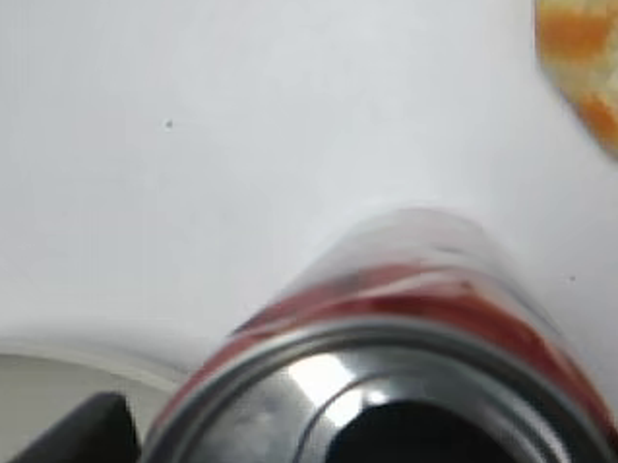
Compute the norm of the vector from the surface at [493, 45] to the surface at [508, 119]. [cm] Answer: around 1.8 centimetres
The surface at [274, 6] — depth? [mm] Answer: around 231 millimetres
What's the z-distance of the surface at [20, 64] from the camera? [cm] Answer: around 24.2 centimetres
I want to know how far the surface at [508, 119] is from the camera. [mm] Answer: around 225 millimetres
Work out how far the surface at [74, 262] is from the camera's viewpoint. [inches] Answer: around 9.6 inches
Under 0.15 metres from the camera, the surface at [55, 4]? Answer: no
